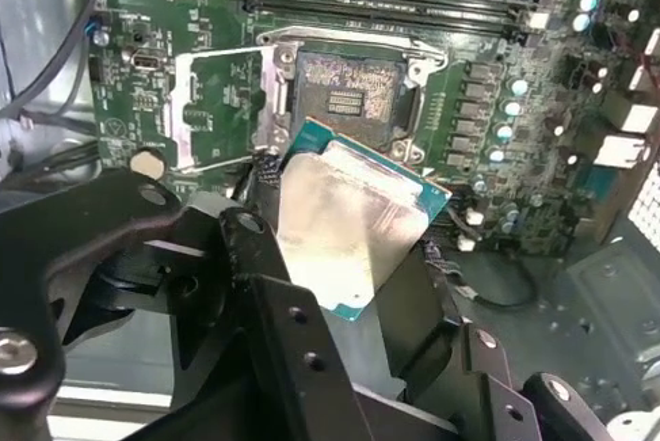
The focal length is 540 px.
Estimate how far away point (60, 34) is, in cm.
29.8
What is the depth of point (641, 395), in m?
0.237
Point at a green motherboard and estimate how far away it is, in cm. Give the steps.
Position in the image: (466, 57)
Opposite edges: (94, 95), (609, 95)
Size in pixels = 609 − 94 = 515 px
Physical size ≈ 28.8 cm
Distance from the camera = focal length × physical size ÷ size in pixels = 540 × 28.8 ÷ 515 = 30.2 cm
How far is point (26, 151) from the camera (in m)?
0.344
